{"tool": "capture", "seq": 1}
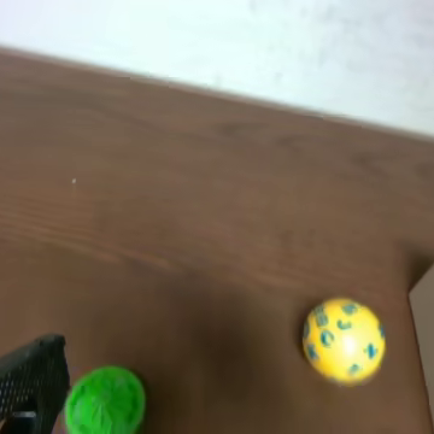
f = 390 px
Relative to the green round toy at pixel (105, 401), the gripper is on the right.
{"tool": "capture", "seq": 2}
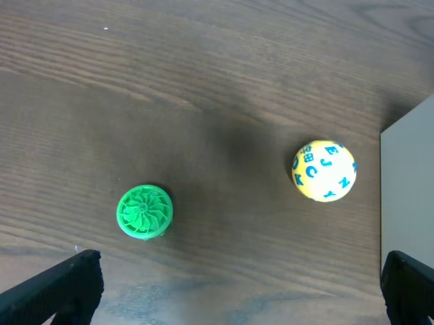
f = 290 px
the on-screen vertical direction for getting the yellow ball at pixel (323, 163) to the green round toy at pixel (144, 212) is down
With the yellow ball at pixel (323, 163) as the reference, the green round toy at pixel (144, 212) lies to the left in the picture.
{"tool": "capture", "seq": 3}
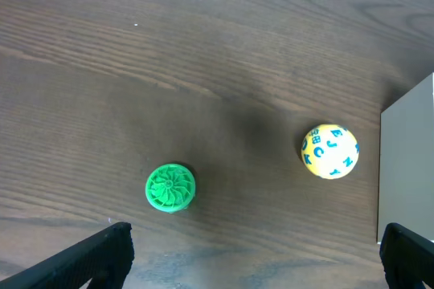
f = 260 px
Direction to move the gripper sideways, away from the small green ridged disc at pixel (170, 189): right.
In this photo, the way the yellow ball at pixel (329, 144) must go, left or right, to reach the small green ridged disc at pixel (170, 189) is left.
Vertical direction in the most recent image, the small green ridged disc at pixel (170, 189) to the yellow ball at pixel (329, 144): up.
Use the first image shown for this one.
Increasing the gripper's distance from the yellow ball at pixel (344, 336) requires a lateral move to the left.
